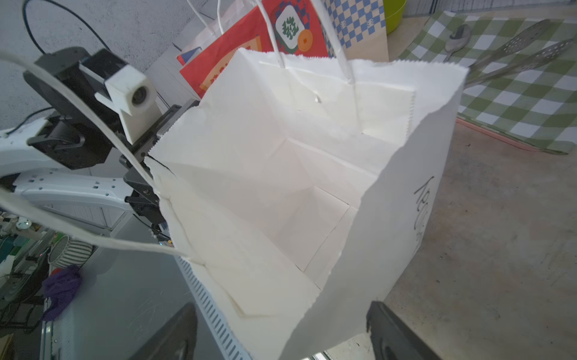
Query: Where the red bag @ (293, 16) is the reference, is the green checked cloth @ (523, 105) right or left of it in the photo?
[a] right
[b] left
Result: [a]
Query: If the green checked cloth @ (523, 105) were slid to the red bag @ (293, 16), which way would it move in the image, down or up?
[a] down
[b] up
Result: [b]
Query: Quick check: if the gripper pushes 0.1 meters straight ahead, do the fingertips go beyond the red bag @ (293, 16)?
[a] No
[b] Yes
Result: [a]
